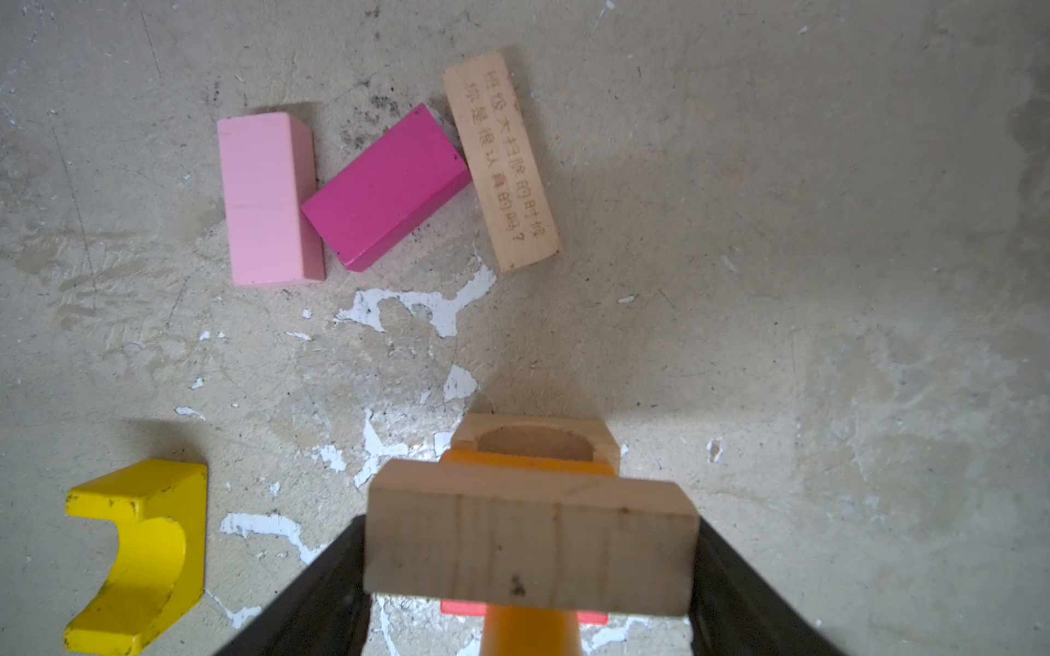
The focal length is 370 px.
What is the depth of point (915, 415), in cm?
15.3
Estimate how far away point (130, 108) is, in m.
0.157
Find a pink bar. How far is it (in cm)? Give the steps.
Position in the image: (264, 142)
Endpoints: (224, 204), (309, 196)
Apparent size = √((309 − 224)² + (204 − 196)²) = 85 px
Real size ≈ 3.1 cm
Distance from the camera = focal length × real size ÷ apparent size = 370 × 3.1 ÷ 85 = 13.5 cm
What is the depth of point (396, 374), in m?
0.158
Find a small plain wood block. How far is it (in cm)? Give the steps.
Position in the image: (479, 87)
Endpoints: (470, 170), (531, 151)
Apparent size = √((531 − 470)² + (170 − 151)²) = 64 px
Real size ≈ 2.4 cm
Distance from the camera = focal length × real size ÷ apparent size = 370 × 2.4 ÷ 64 = 13.9 cm
